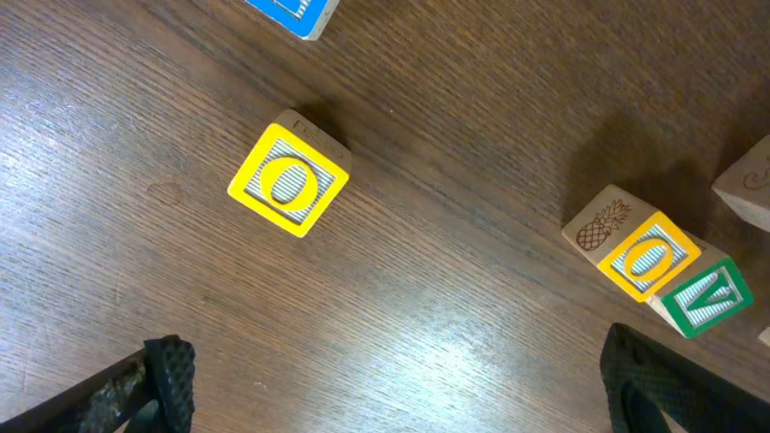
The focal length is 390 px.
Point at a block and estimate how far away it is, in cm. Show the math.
Position in the image: (292, 176)
Edges: (254, 148), (331, 199)
Span in pixels = √((331 − 254)² + (199 − 148)²) = 92 px
Physical span ≈ 3.0 cm
Depth = focal length × physical span / span in pixels = 390 × 3.0 / 92 = 12.7 cm
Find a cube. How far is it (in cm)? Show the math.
Position in the image: (706, 294)
Edges: (681, 332), (727, 255)
Span in pixels = √((727 − 681)² + (332 − 255)²) = 90 px
Physical span ≈ 3.7 cm
Depth = focal length × physical span / span in pixels = 390 × 3.7 / 90 = 16.0 cm
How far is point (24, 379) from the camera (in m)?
0.195
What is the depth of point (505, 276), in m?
0.185
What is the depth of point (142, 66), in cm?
14.0
